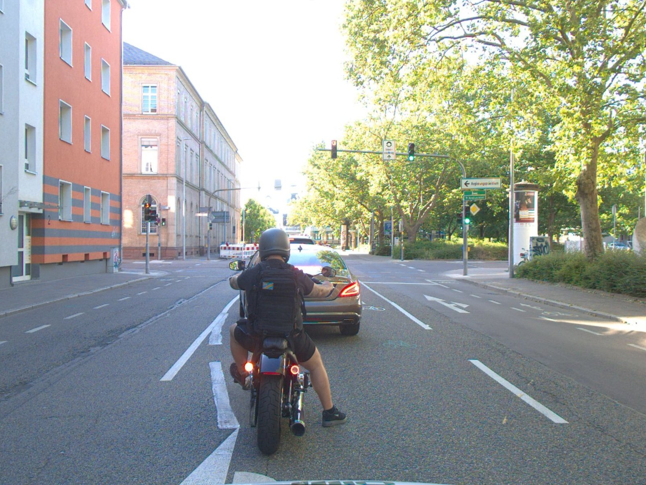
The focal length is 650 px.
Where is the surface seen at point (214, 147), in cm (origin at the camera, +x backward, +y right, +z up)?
(-6942, -1160, 969)

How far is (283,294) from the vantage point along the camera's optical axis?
15.9 feet

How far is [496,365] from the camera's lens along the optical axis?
8.30 m

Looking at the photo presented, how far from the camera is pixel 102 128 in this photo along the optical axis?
2804 cm

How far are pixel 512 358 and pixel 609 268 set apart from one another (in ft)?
37.2

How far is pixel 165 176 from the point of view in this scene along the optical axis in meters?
47.8

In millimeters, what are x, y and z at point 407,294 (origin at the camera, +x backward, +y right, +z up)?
(-19383, 2501, -1456)

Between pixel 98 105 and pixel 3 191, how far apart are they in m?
9.78

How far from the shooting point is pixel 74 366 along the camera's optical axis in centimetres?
819

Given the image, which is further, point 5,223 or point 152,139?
point 152,139

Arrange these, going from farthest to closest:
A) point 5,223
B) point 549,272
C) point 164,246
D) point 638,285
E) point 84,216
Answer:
point 164,246 > point 84,216 > point 549,272 > point 5,223 > point 638,285

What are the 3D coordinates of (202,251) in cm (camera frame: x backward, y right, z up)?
(-6026, -1115, -85)

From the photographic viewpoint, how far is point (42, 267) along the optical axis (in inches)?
858

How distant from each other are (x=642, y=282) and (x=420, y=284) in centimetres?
851

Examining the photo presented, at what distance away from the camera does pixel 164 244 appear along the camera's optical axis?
4791cm

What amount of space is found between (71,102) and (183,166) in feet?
89.1

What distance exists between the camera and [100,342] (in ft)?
33.5

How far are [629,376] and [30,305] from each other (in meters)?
12.8

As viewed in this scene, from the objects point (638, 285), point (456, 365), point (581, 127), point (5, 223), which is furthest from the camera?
point (581, 127)

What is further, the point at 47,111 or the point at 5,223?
the point at 47,111

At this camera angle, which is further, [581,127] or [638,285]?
[581,127]

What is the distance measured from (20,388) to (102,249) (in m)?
22.1

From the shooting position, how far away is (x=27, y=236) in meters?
21.3
